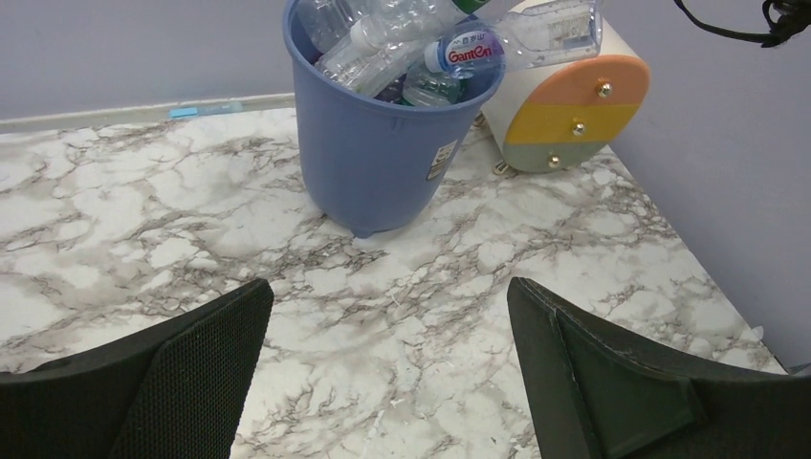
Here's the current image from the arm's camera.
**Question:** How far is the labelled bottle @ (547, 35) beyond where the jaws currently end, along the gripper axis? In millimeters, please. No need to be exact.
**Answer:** 334 millimetres

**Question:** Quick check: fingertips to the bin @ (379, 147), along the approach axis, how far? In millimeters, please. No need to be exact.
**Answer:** 271 millimetres

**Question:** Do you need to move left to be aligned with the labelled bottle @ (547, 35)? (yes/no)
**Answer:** no

